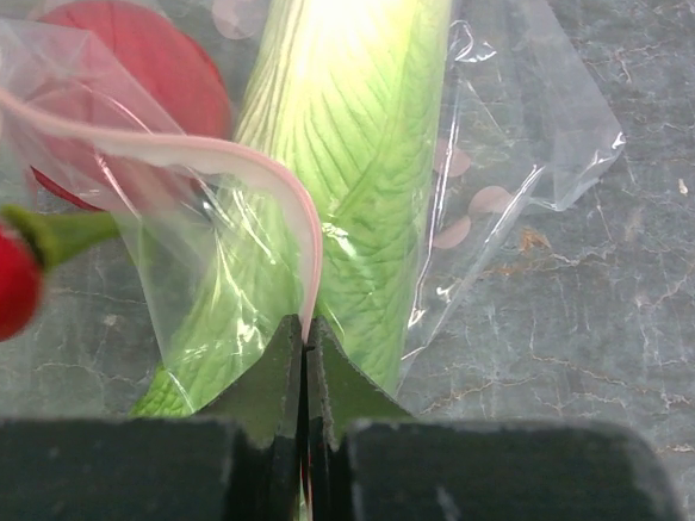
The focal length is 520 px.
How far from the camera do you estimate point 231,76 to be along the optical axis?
0.236 meters

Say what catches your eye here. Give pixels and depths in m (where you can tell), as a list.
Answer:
- cabbage (358,112)
- zip-top bag (513,123): 0.294 m

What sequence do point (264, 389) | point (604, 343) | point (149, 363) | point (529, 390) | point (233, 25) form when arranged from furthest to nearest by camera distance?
point (604, 343) → point (529, 390) → point (233, 25) → point (149, 363) → point (264, 389)

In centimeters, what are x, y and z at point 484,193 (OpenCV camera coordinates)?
(7.2, -3.5, 28.0)

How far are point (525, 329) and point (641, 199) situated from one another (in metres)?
0.119

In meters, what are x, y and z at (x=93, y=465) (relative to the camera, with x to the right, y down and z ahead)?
(-0.016, 0.013, 0.031)

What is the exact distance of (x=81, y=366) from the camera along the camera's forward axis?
0.197 m

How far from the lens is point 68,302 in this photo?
0.199m

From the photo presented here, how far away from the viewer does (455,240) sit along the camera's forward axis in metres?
0.269

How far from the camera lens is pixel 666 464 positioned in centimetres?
29.7

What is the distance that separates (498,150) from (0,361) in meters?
0.257

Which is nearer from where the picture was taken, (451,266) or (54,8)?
(54,8)

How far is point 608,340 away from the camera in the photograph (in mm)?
295

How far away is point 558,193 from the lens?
29.8 cm

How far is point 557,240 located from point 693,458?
149mm

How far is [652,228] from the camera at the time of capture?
0.320 metres

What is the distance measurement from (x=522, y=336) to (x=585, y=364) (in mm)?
43

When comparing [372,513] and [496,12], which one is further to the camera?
[496,12]
